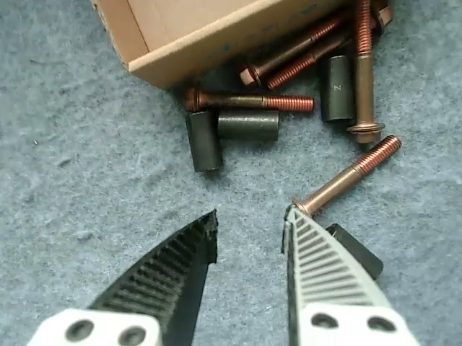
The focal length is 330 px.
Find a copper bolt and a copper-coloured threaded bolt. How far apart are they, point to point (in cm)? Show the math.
Copper bolt: pixel (198, 100), depth ≈ 18.7 cm
Copper-coloured threaded bolt: pixel (253, 73), depth ≈ 18.4 cm
Difference in the image plane ≈ 3.4 cm
Depth difference = 18.7 - 18.4 = 0.3 cm
Distance = sqrt(difference in the image plane^2 + depth difference^2) = sqrt(3.4^2 + 0.3^2) = 3.4 cm
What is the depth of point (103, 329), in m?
0.07
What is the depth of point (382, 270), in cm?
19.4
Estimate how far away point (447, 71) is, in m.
0.18
